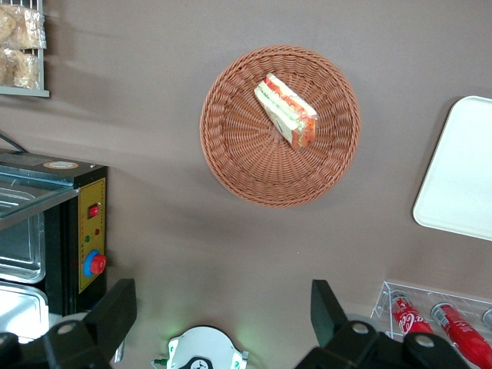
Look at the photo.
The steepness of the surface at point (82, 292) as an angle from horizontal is 89°.
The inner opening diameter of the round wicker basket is 27.7 centimeters.
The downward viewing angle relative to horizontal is 75°.
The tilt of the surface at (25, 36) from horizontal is 4°.
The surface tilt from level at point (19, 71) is 4°.
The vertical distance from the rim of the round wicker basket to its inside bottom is 4.4 centimeters.
